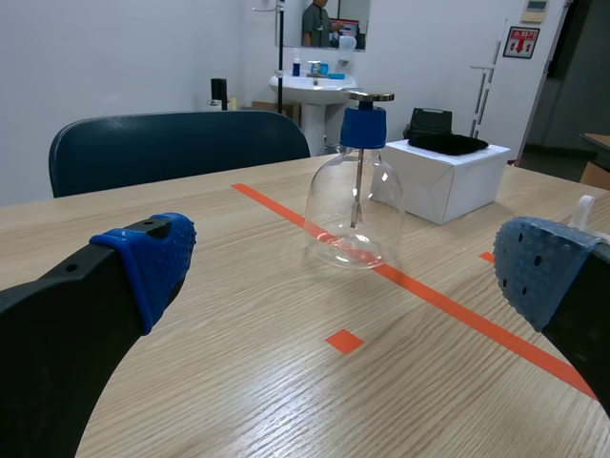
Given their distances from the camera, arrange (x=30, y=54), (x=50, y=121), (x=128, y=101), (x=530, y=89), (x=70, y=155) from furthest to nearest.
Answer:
(x=530, y=89) > (x=128, y=101) > (x=50, y=121) > (x=30, y=54) > (x=70, y=155)

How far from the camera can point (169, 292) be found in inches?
3.90

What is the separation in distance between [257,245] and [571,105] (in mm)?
4280

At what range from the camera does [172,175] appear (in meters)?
0.581

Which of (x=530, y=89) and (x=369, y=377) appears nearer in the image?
(x=369, y=377)

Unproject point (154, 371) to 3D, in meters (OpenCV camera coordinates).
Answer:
(-0.093, 0.082, 0.226)

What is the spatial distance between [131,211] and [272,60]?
2364 mm

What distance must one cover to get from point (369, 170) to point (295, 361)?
17.1 centimetres

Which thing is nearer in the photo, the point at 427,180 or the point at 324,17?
the point at 427,180

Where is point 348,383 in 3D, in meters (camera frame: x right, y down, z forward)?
(0.025, 0.090, 0.229)

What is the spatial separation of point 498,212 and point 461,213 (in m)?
0.070

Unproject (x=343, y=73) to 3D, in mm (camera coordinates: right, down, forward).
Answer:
(234, -1071, 2473)

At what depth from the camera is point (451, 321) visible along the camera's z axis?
11.46 inches

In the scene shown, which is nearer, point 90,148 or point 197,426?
point 197,426

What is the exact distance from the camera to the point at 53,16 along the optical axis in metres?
1.098

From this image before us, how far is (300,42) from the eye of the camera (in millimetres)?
2498

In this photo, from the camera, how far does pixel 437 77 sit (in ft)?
7.879

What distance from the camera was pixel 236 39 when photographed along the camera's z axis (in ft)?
7.618

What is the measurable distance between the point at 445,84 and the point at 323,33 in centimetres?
86.6

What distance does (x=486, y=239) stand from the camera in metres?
0.432

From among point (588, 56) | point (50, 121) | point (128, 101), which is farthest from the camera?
point (588, 56)

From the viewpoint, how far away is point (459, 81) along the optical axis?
2.399 m

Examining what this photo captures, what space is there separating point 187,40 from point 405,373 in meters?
1.923
